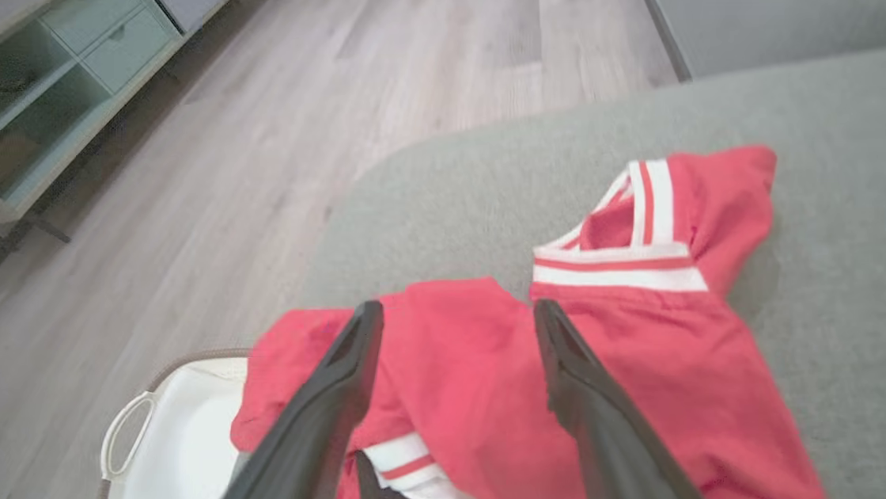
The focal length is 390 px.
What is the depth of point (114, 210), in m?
1.176
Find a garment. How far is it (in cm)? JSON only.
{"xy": [675, 238], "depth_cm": 15.3}
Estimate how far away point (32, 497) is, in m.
0.683
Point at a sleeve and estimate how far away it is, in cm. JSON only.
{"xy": [725, 220], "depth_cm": 15.5}
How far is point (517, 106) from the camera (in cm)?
88.4
